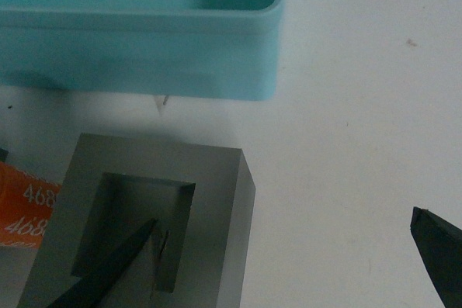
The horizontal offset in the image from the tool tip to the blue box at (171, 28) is 50 mm left.
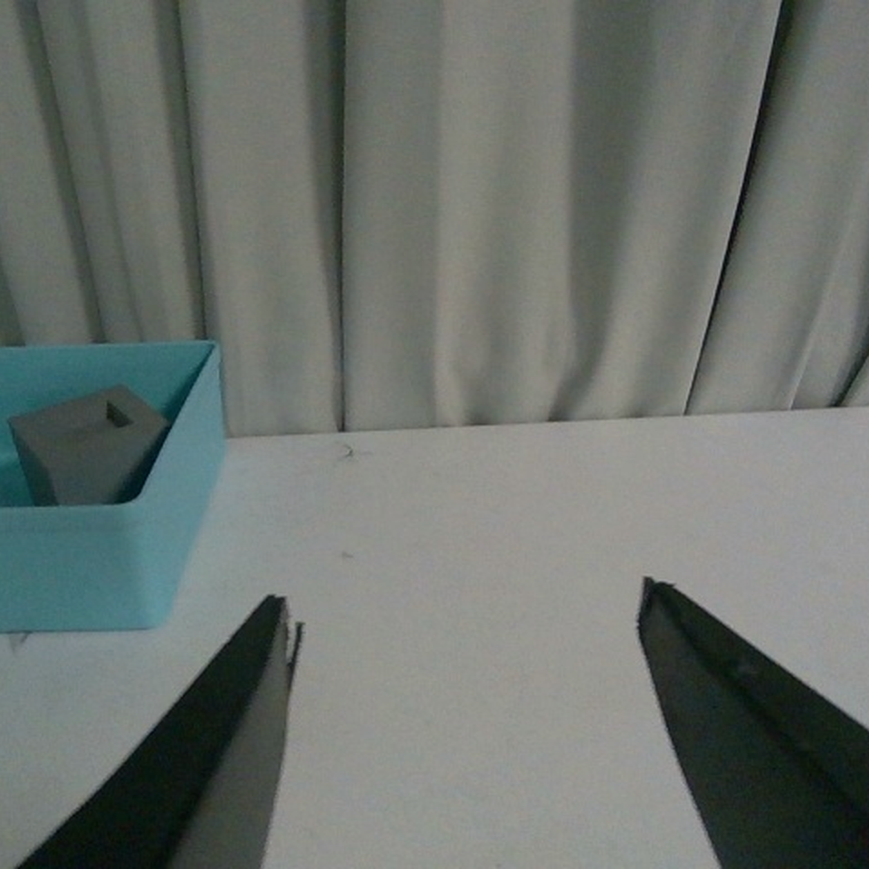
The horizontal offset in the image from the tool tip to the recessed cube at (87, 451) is 204 mm left.
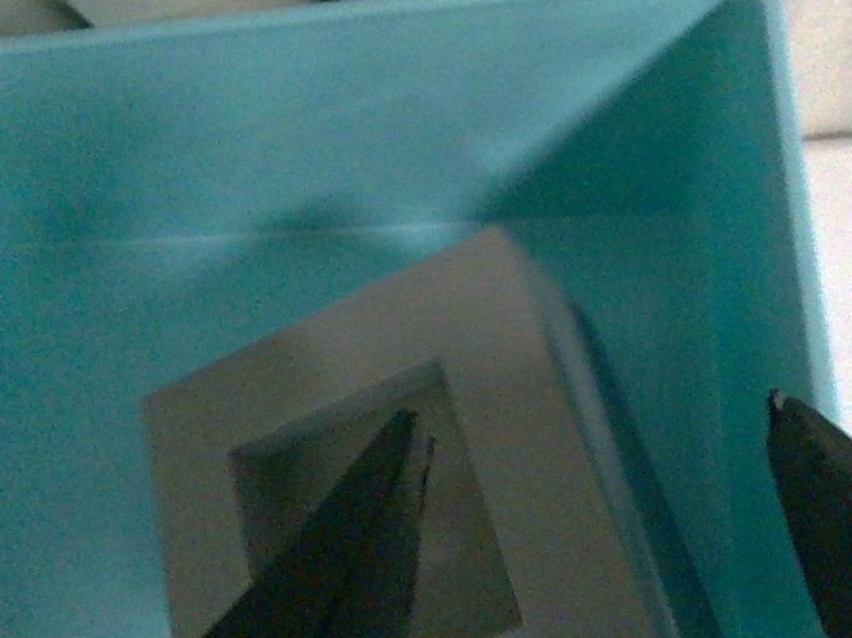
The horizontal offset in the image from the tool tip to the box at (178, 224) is 121 mm left.
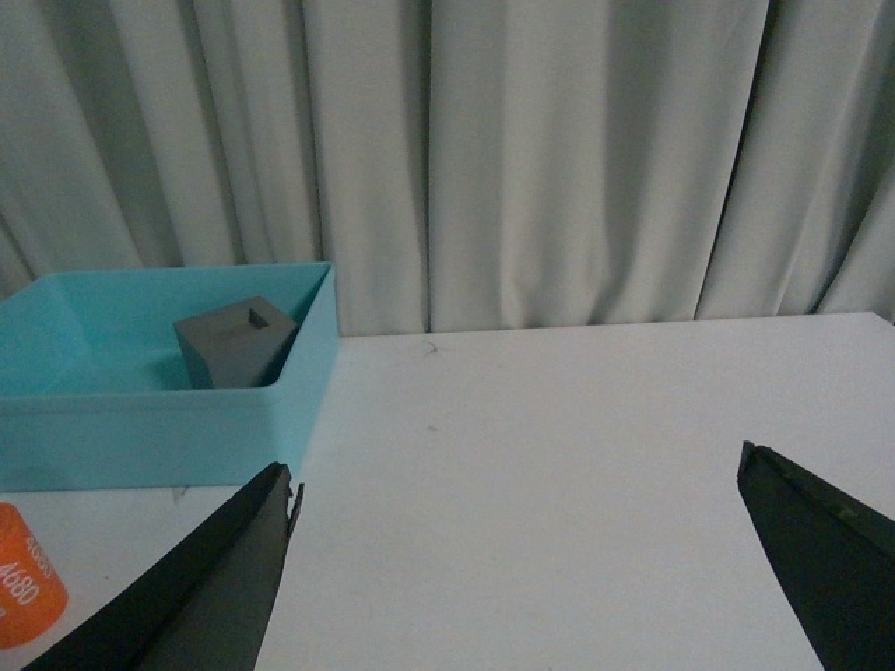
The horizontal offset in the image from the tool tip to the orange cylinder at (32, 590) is 263 mm left.
